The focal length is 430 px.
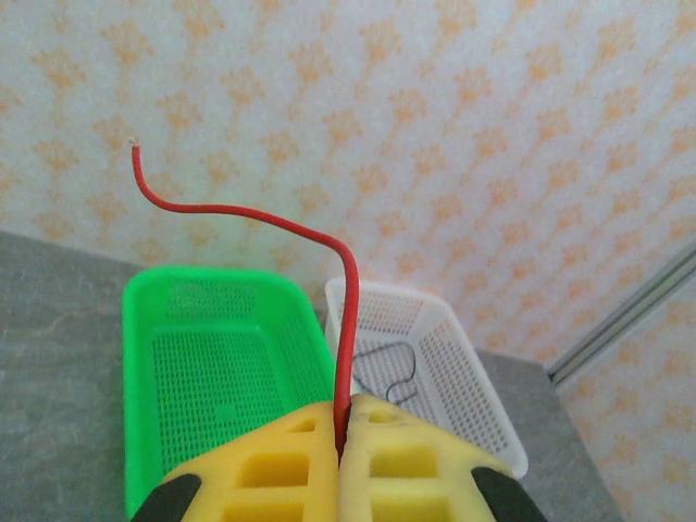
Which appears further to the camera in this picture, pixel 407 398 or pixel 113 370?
pixel 407 398

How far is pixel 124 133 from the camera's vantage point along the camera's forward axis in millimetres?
582

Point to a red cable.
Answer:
(349, 307)

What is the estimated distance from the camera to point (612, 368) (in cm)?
89.4

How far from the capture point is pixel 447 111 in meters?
0.601

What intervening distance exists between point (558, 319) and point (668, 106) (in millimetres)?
450

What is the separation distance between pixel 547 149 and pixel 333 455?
0.691 metres

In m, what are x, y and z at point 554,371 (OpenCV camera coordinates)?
(0.495, 0.256, 0.995)

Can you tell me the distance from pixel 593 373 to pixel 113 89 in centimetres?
104.1

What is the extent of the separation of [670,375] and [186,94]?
0.949 metres

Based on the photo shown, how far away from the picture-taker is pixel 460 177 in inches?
26.36

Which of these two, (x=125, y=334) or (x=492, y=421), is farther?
(x=492, y=421)

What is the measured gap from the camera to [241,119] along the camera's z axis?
58.5cm

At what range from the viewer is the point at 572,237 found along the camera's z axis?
763mm

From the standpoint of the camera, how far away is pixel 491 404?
67.0cm

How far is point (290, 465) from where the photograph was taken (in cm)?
7.3

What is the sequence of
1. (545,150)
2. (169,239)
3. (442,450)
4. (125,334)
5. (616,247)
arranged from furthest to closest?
(616,247) > (169,239) > (545,150) > (125,334) > (442,450)

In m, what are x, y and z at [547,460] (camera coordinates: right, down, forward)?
(0.371, 0.360, 0.769)
